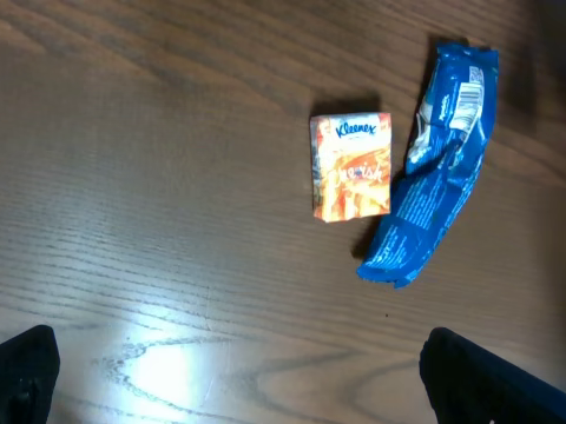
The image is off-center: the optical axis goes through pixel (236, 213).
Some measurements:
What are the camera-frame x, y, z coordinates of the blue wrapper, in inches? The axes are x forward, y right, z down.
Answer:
10.7, 6.3, -3.0
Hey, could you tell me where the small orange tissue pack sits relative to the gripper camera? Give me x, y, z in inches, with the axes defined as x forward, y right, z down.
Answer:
10.3, 3.0, -2.0
